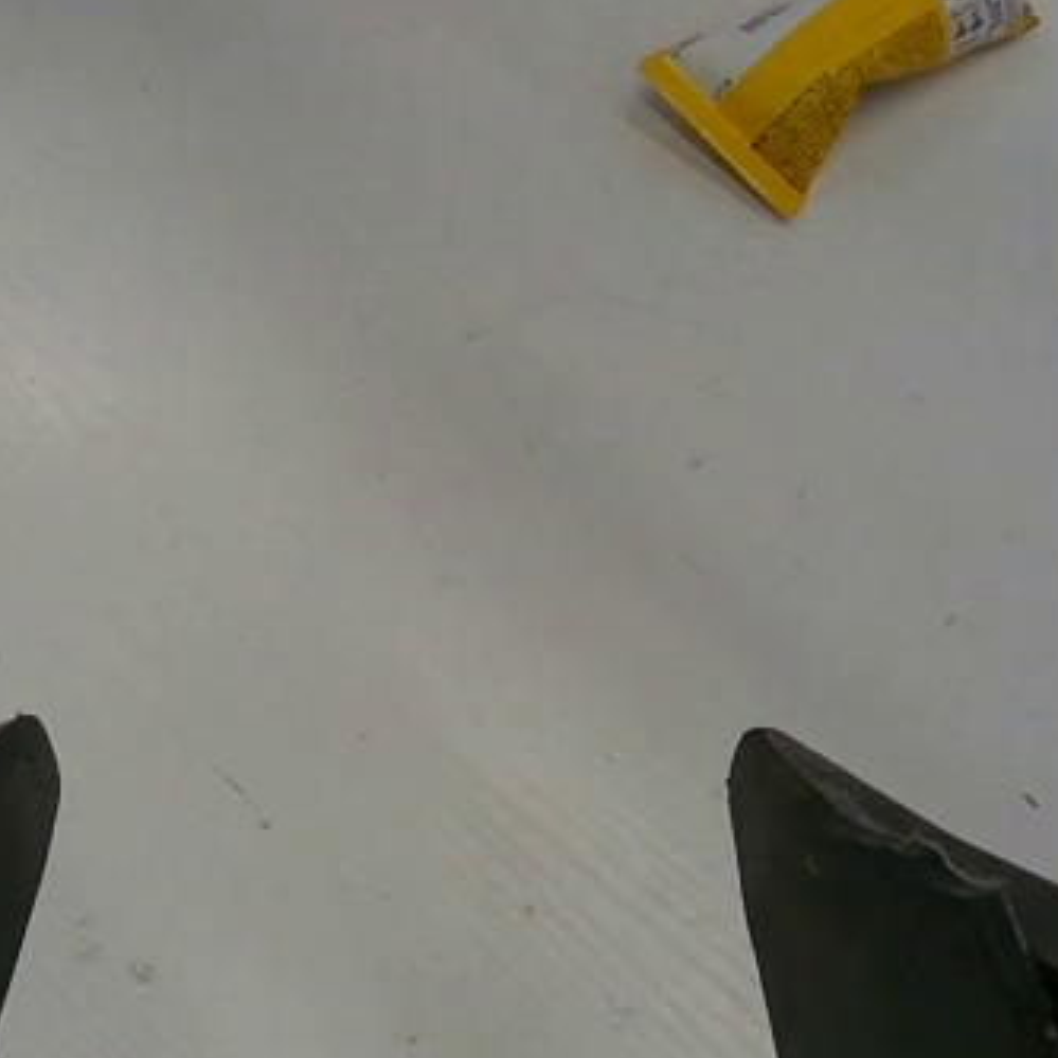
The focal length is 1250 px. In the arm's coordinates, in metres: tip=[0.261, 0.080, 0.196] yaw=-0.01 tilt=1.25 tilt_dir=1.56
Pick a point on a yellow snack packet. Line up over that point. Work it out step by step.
Yellow snack packet: pixel (770, 84)
Going straight down, the gripper lands at: (423, 934)
Error right in the picture ~ 0.103 m
Error up in the picture ~ 0.245 m
Picture right, in the arm's axes = (cos(yaw), sin(yaw)) = (cos(-0.01), sin(-0.01)) = (1.000, -0.010)
Picture up, in the arm's axes = (-sin(yaw), cos(yaw)) = (0.010, 1.000)
Move = error right * picture right + error up * picture up = 0.103 * (1.000, -0.010) + 0.245 * (0.010, 1.000) = (0.105, 0.244) m
Goal = tip + move = (0.261, 0.080) + (0.105, 0.244) = (0.366, 0.324) m
Length of the move = sqrt(0.105**2 + 0.244**2) = 0.266 m
Lined up before moving (within 0.02 m)? 0.266 >= 0.02, so no
